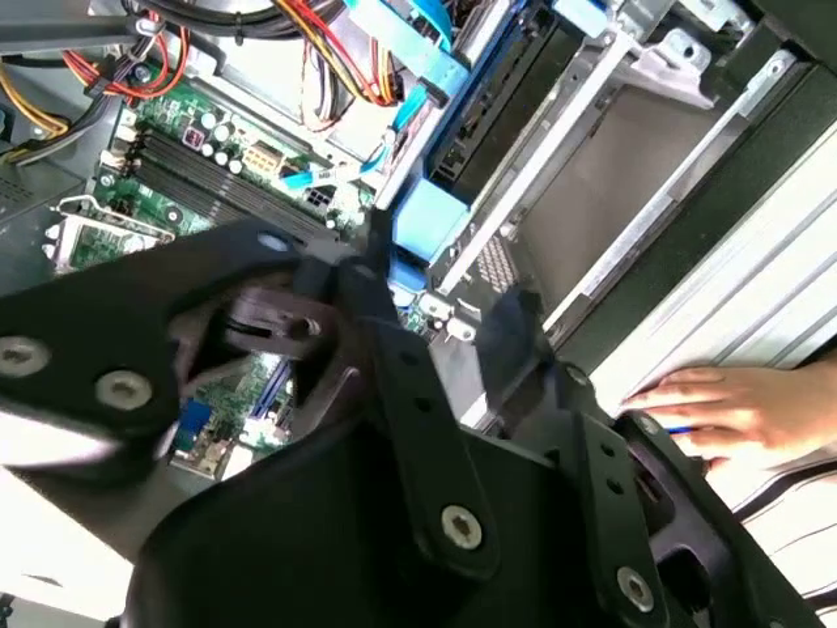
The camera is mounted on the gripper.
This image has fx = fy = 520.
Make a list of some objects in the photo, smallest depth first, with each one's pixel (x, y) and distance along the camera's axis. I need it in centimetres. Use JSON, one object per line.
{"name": "blue plastic drive bracket", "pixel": [429, 219], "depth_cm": 18.8}
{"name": "multicolored wire bundle", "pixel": [311, 26], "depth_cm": 23.0}
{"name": "blue flat cable", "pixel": [416, 98], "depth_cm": 24.1}
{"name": "multicolored wire bundle", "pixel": [383, 75], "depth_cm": 24.6}
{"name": "multicolored wire bundle", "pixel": [89, 75], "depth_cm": 25.8}
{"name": "multicolored wire bundle", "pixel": [52, 126], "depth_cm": 27.5}
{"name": "green motherboard", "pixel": [170, 158], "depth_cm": 30.9}

